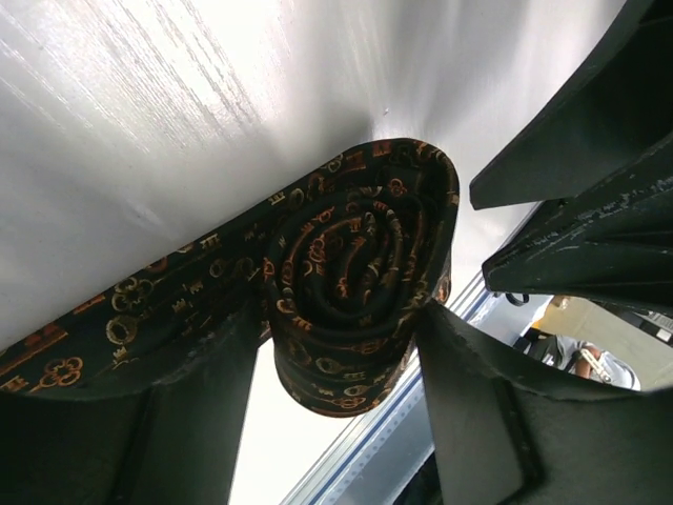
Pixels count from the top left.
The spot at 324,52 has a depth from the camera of 12.6 cm.
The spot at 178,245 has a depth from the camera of 12.4 cm.
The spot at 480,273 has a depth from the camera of 38.5 cm.
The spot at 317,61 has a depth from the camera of 12.5 cm.
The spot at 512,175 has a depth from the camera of 16.4 cm.
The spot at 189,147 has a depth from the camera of 11.0 cm.
